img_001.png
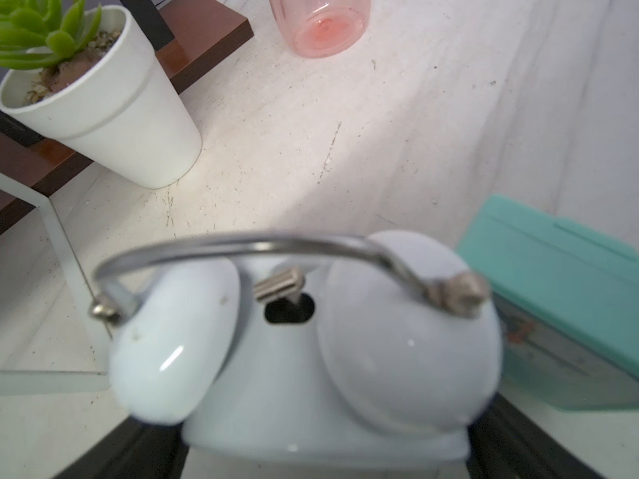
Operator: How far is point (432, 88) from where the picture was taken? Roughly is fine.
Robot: I'd estimate 20 cm.
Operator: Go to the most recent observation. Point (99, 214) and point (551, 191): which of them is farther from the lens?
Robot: Point (99, 214).
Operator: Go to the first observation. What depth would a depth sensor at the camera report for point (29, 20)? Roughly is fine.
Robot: Somewhere near 13 cm.
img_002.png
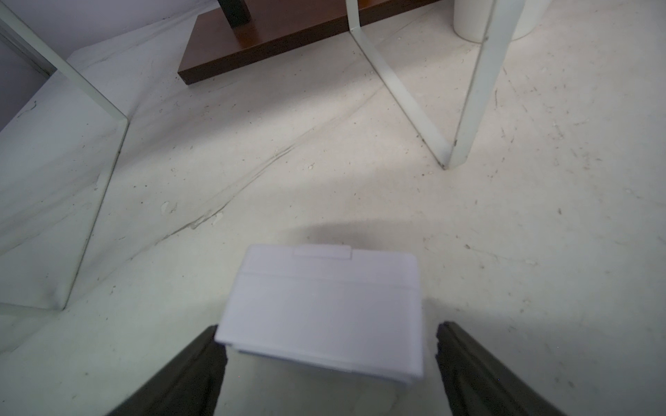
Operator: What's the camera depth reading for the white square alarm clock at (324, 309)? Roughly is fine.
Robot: 7 cm from the camera.
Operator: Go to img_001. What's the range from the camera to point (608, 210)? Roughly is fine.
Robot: The camera is 14 cm from point (608, 210).
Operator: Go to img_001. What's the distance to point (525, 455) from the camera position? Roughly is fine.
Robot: It's about 7 cm away.
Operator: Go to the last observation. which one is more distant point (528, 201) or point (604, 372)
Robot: The farther one is point (528, 201).
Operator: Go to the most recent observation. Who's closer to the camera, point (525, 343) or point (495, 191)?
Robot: Point (525, 343) is closest.
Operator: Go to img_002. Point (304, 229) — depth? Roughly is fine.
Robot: It's 15 cm away.
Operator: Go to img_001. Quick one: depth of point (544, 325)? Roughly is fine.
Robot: Its depth is about 7 cm.
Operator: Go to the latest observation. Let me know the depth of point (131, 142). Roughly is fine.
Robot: 25 cm from the camera.
